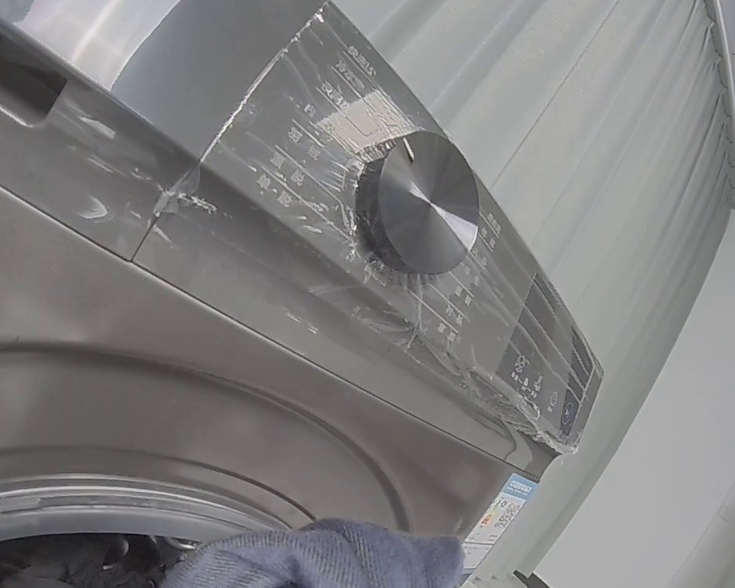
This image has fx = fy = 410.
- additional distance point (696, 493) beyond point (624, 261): 21.8 cm.
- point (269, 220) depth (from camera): 14.8 cm.
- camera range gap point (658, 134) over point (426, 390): 114.8 cm.
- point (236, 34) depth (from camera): 12.7 cm.
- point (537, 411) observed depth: 28.1 cm.
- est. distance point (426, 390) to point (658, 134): 174.8 cm.
